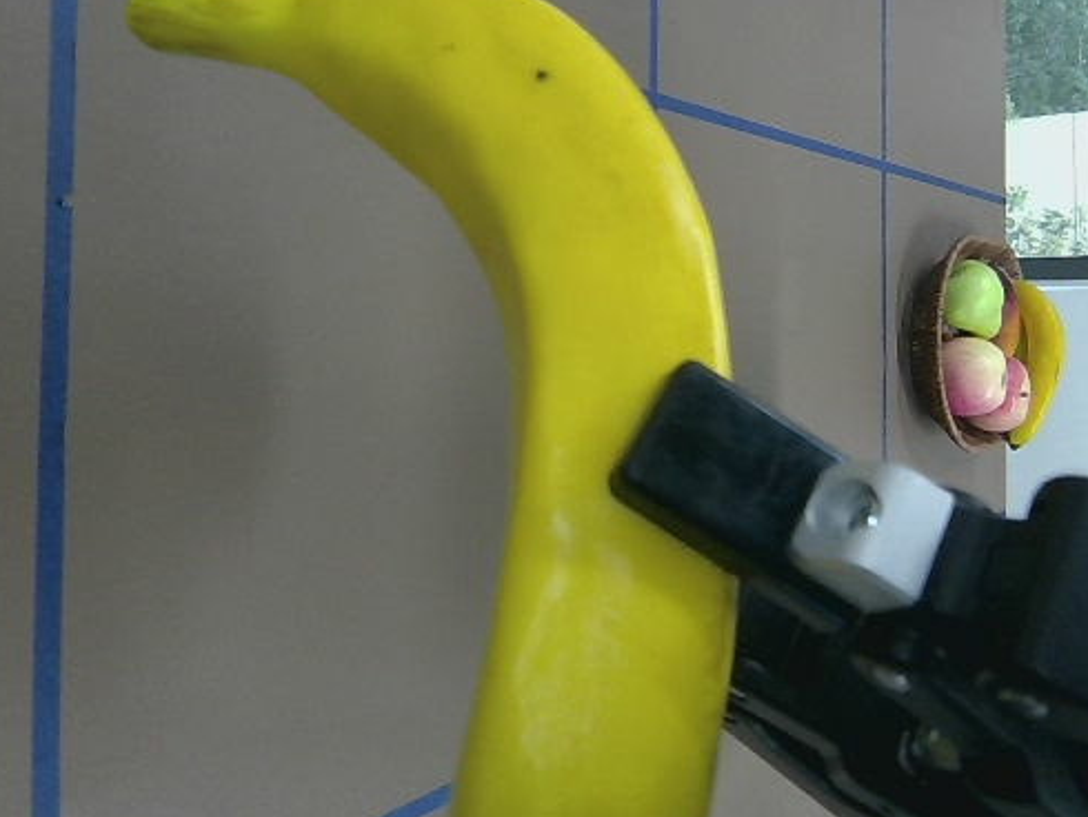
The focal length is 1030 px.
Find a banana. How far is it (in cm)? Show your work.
Location: (1042, 351)
Endpoints: (1035, 435), (1041, 290)
Apparent size = sqrt((1041 - 1035)^2 + (435 - 290)^2) = 145 px
True size ≈ 16.4 cm
Distance = focal length * true size / apparent size = 1030 * 16.4 / 145 = 116.5 cm
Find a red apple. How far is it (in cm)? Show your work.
Location: (971, 362)
Endpoints: (974, 338), (974, 414)
Apparent size = 414 - 338 = 76 px
True size ≈ 7.6 cm
Distance = focal length * true size / apparent size = 1030 * 7.6 / 76 = 103.0 cm
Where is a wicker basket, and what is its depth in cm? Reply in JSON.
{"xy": [927, 325], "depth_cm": 103.7}
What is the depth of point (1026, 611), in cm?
12.0
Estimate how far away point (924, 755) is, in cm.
15.3
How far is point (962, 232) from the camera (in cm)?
118.4
